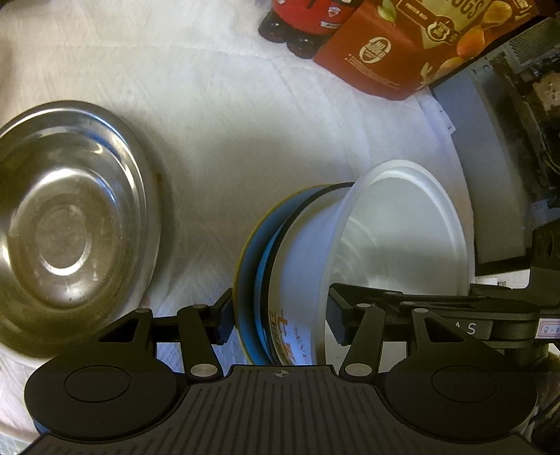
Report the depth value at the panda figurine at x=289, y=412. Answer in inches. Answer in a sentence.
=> I can't see the panda figurine here.
What's the depth to the white plastic bowl at x=402, y=230? Answer in inches. Tell me briefly.
=> Estimated at 6.9 inches.
Depth-wise, the steel bowl or the surface at x=153, y=378: which comes first? Answer in a sentence.
=> The surface at x=153, y=378 is nearer the lens.
State how much farther from the camera the surface at x=188, y=210 is than the surface at x=105, y=379. Answer in inches. Tell me briefly.
=> 6.2 inches.
How far is the red snack bag at x=402, y=52 from me, looking through this camera? Answer in inches. Answer in a sentence.
=> I'd estimate 9.5 inches.
